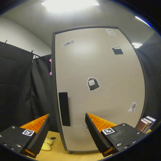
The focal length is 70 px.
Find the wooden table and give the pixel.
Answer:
(60, 154)

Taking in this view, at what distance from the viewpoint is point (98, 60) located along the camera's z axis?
0.815 ft

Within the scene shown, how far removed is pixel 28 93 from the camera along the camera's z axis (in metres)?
0.937

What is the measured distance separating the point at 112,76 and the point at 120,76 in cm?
3.5

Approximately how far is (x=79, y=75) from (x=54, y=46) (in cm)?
19.8

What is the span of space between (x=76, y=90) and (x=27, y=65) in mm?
1277

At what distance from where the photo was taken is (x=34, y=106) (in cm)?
91.5

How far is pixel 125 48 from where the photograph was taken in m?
0.236

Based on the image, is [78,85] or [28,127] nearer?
[28,127]

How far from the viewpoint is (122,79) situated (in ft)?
0.744

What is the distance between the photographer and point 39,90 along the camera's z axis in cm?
104.4

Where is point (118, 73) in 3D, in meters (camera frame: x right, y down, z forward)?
(0.133, -0.028, 0.232)

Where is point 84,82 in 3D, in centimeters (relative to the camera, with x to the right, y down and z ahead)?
(1.5, 0.6, 24.6)

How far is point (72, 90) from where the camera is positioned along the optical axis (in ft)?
0.815

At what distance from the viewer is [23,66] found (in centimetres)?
95.2

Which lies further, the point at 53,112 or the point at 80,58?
the point at 53,112

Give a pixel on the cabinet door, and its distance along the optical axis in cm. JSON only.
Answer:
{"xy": [98, 89], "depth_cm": 23.6}

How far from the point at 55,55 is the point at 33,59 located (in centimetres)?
131.9
